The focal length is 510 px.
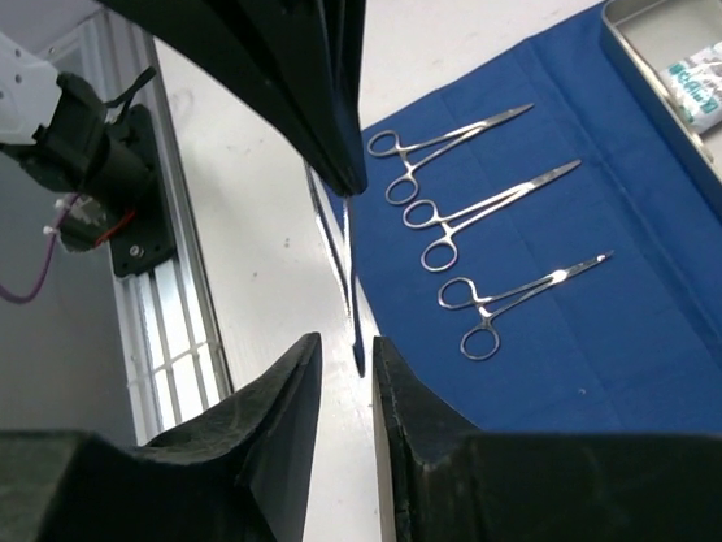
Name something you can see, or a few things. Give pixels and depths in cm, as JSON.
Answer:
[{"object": "steel tray", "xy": [659, 26], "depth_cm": 40.2}, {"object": "white-green packet", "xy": [717, 82], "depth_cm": 35.3}]

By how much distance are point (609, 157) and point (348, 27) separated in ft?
0.950

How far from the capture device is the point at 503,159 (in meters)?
0.411

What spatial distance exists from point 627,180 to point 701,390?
0.506ft

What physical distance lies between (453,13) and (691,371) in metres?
0.362

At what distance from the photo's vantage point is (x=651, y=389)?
32.6 cm

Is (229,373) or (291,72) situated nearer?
(291,72)

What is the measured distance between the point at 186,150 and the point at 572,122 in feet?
1.238

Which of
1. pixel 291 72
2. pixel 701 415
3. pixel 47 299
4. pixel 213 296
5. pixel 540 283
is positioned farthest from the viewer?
pixel 47 299

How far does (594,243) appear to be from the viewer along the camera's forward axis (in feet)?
1.204

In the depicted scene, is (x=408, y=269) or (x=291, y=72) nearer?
(x=291, y=72)

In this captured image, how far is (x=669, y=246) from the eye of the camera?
1.146 ft

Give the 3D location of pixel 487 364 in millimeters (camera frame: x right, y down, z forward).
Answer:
(91, 67, 366)

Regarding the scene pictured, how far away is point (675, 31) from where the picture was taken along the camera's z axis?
1.298 ft

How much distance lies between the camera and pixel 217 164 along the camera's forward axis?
52.0cm

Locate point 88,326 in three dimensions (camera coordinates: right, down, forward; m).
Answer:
(-0.273, 0.056, 0.509)

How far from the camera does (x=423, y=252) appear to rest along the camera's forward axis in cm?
40.6

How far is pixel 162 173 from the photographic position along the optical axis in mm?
531
